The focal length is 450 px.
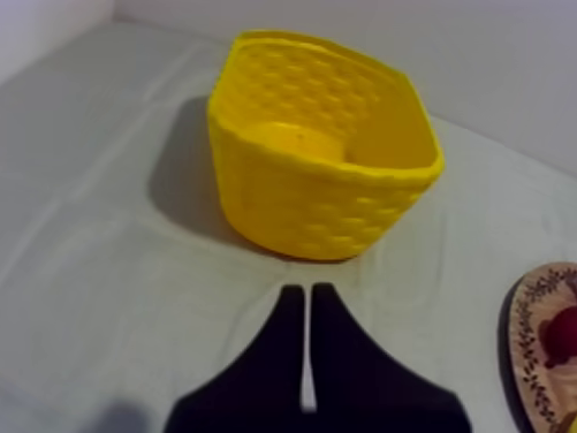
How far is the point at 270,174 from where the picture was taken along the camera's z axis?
0.313 meters

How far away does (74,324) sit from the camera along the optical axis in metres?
0.292

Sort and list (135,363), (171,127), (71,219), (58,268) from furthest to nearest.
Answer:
(171,127) → (71,219) → (58,268) → (135,363)

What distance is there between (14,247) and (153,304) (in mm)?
137

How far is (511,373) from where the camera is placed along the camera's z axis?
346 mm

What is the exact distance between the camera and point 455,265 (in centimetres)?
44.1

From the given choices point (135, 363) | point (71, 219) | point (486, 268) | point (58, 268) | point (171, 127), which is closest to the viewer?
point (135, 363)

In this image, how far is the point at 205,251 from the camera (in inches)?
14.90

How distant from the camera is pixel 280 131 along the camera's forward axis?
51.8cm

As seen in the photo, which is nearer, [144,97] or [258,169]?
[258,169]

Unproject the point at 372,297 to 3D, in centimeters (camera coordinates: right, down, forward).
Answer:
(7.4, 7.1, 38.3)

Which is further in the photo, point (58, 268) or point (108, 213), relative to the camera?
point (108, 213)

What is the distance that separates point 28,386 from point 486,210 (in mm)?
533

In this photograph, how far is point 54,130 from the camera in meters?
0.453

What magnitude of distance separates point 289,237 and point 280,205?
0.039 metres

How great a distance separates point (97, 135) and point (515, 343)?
1.584 feet

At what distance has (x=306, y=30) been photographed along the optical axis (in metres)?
0.645

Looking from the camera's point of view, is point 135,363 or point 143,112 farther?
point 143,112

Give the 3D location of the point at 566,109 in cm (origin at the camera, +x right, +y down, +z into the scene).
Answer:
(46.3, -18.0, 62.4)

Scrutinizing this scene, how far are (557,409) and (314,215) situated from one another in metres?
0.278

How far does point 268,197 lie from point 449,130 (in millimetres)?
451

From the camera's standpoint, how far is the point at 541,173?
0.664 metres

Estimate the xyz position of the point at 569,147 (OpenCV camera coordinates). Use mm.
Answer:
(492, -122, 662)
